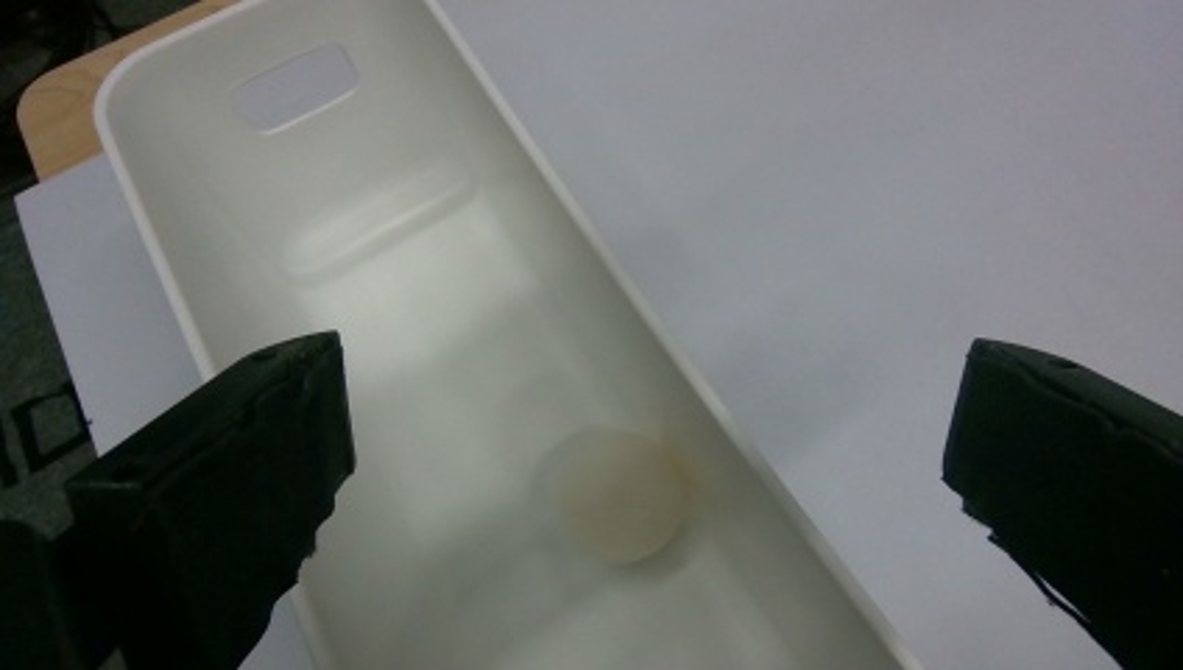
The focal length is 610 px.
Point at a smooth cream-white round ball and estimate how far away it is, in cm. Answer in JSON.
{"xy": [618, 489], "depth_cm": 21.3}
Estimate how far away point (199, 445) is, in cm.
6.0
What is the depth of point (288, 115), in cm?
28.2
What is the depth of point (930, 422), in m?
0.217
